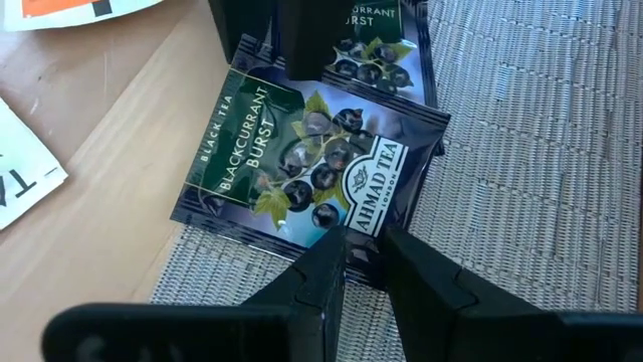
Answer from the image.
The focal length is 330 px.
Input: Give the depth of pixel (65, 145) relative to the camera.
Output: 10.5 cm
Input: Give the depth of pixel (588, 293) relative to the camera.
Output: 10.4 cm
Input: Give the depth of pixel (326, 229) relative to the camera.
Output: 10.0 cm
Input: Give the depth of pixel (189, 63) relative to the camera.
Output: 11.9 cm
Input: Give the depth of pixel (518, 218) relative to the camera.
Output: 11.0 cm
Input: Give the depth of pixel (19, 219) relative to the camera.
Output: 9.7 cm
